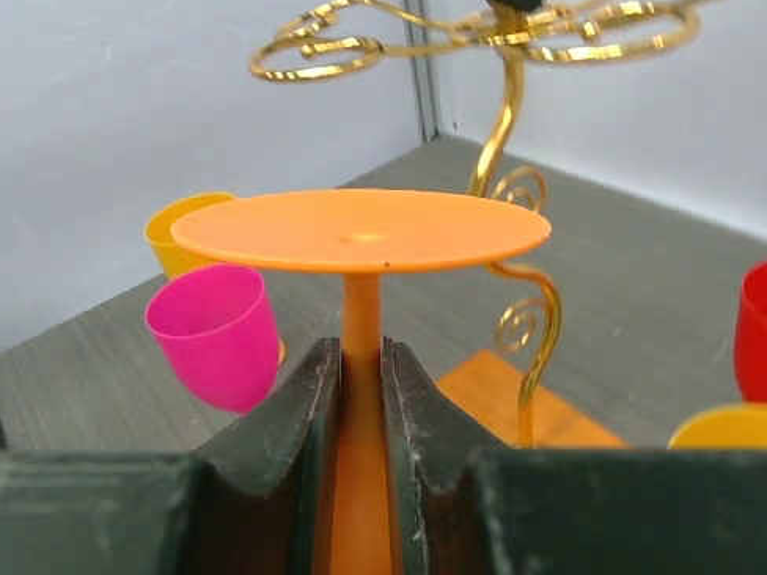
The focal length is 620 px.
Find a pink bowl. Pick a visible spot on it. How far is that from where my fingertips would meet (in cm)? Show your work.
Where the fingertips would meet: pixel (359, 354), depth ≈ 14.9 cm
Pink bowl: pixel (194, 311), depth ≈ 45.6 cm
Ahead = object depth - fingertip depth = 45.6 - 14.9 = 30.7 cm
Right of the fingertips ≈ -12.7 cm
Down from the fingertips ≈ 0.5 cm
Straight-line distance = √(ahead² + right² + down²) = √(30.7² + (-12.7)² + 0.5²) = 33.2 cm
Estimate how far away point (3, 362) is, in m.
0.690
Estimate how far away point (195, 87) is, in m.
0.777
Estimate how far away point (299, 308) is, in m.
0.672
